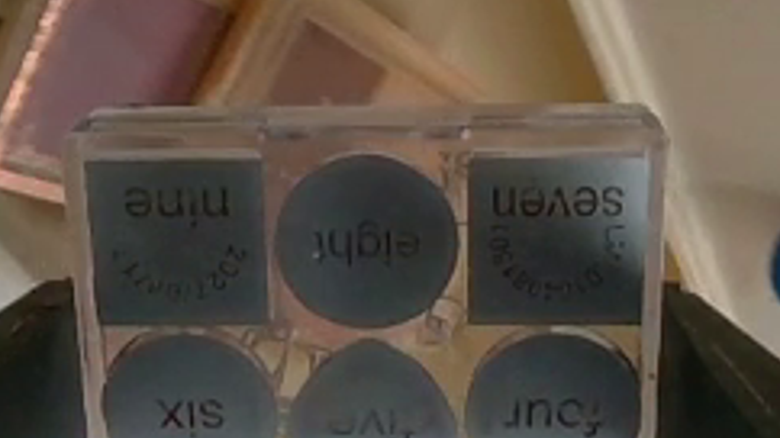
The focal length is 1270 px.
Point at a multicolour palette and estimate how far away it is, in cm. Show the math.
Position in the image: (369, 326)
Edge pixels: (88, 394), (652, 394)
Span in the image = 652 - 88 = 564 px
True span ≈ 6.0 cm
Distance from the camera = focal length · true span / span in the image = 1270 · 6.0 / 564 = 13.5 cm
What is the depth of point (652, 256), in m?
0.132
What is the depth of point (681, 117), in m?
0.216
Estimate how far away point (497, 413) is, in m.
0.134
